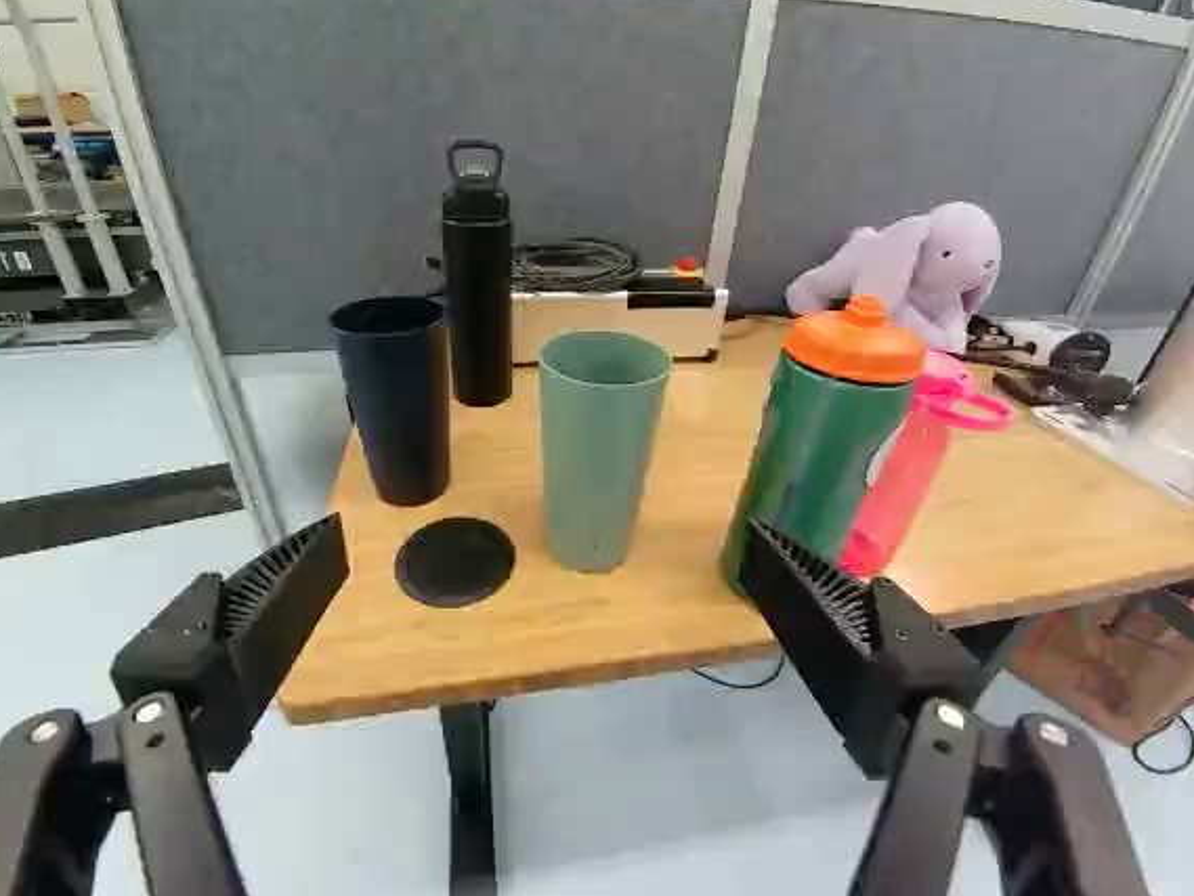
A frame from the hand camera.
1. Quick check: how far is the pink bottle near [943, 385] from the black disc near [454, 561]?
~355 mm
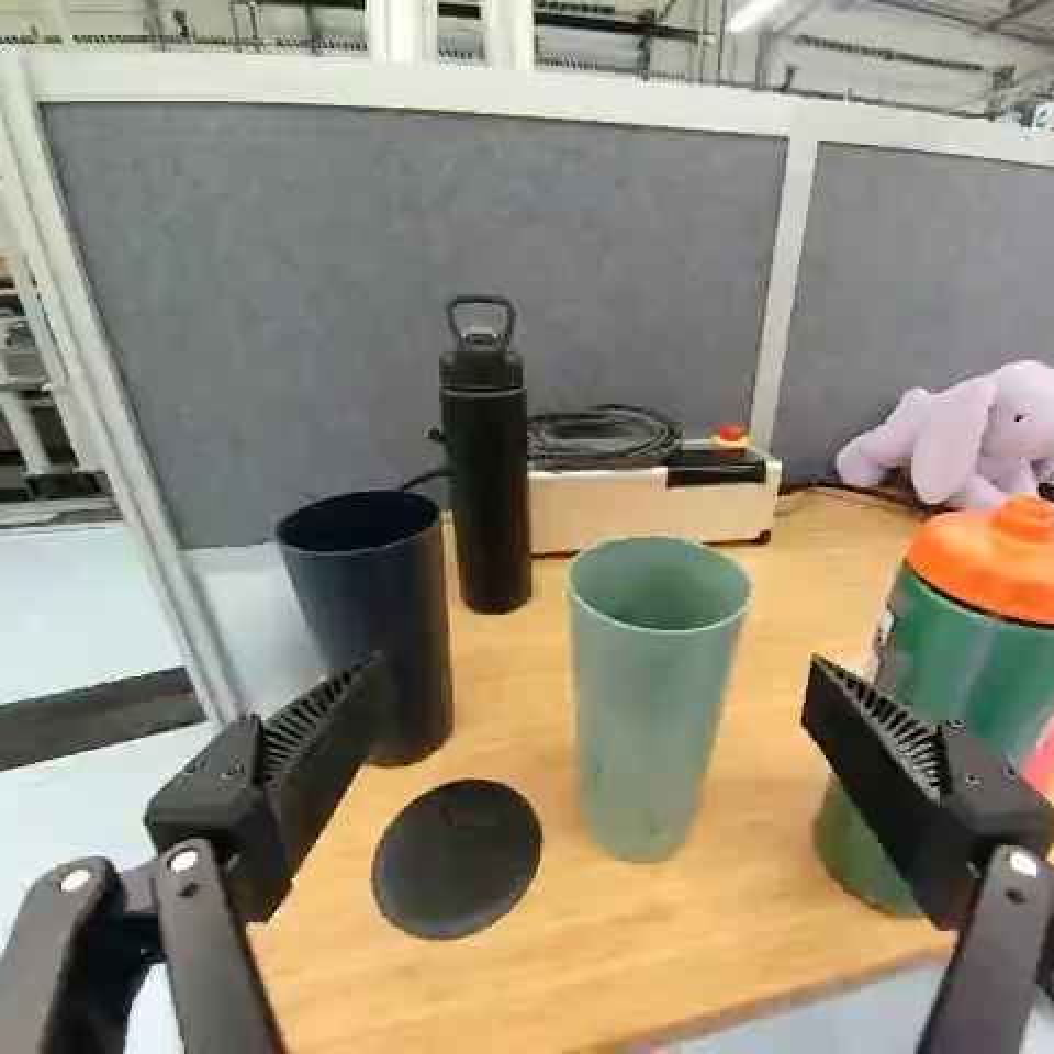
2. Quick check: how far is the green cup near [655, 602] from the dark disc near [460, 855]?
~180 mm
